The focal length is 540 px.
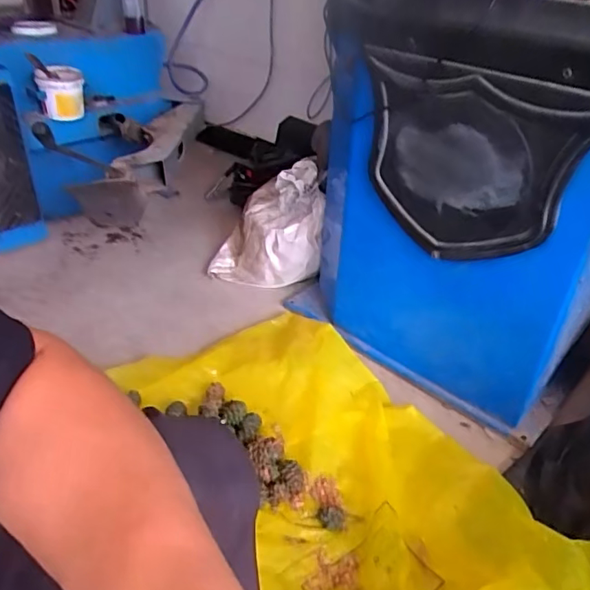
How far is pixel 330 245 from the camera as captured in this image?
1493 mm

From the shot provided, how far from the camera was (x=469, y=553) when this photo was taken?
0.83 meters

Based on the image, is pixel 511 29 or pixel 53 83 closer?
pixel 511 29

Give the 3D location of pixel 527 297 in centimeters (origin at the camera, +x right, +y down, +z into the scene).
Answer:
(42.7, 0.4, 98.8)

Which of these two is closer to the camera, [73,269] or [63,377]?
[63,377]

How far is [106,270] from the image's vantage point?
5.105 feet

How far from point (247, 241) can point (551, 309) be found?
2.613 feet

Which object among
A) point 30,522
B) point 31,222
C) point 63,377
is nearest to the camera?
point 30,522

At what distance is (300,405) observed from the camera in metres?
1.08

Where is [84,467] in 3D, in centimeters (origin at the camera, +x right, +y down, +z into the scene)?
(-10.4, 8.6, 26.8)

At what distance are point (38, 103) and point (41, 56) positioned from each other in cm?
16.1

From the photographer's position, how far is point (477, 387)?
112.4cm

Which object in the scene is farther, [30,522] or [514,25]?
[514,25]

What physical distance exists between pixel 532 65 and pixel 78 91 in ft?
3.65

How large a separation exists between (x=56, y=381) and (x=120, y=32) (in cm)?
157.4

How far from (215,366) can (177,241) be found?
67.0 cm

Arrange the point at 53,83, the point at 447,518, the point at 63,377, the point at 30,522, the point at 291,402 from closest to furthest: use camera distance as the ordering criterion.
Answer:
the point at 30,522, the point at 63,377, the point at 447,518, the point at 291,402, the point at 53,83

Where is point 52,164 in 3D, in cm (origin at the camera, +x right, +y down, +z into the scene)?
(-70.3, -37.8, 156.2)

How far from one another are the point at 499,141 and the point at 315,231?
60.0cm

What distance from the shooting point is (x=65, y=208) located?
5.506ft

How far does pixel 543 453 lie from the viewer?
1.02 meters

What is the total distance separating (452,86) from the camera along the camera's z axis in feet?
2.82

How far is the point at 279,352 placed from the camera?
120.0 cm
